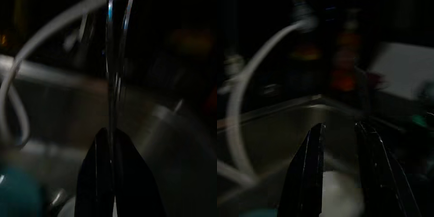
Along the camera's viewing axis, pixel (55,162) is 42.2 cm out.
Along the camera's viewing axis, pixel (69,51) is 41.9 cm out.
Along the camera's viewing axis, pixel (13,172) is 37.3 cm out.
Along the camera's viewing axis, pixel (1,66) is 34.9 cm out.
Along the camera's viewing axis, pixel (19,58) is 26.3 cm out.
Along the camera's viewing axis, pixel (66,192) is 38.7 cm out.
